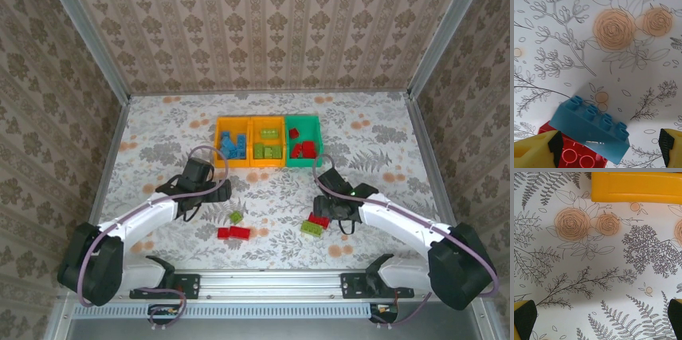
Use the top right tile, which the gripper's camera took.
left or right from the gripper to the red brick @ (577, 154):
Left
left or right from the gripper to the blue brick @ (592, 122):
Left
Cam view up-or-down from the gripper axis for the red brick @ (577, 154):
Down
